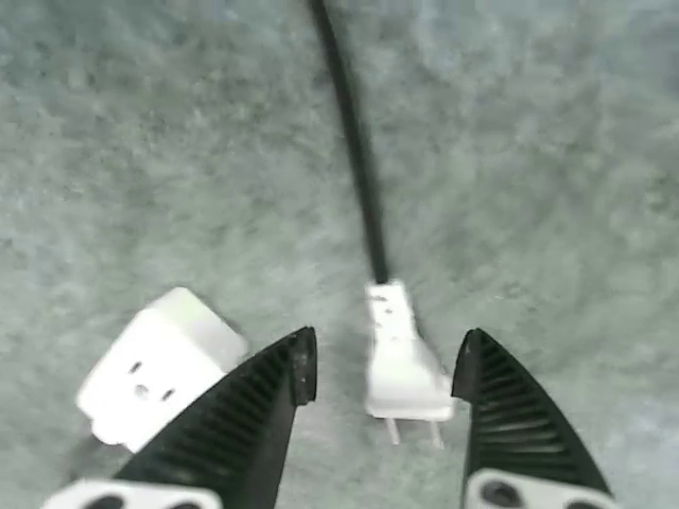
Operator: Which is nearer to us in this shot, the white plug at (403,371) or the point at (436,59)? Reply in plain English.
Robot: Of the white plug at (403,371) and the point at (436,59), nearest the camera position is the point at (436,59).
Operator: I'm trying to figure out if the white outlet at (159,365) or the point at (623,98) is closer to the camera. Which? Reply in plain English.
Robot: Measured from the camera, the closer of the white outlet at (159,365) and the point at (623,98) is the point at (623,98).
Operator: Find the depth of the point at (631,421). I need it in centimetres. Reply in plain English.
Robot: The camera sees the point at (631,421) at a depth of 13.8 cm.
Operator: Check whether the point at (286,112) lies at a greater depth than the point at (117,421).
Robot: no
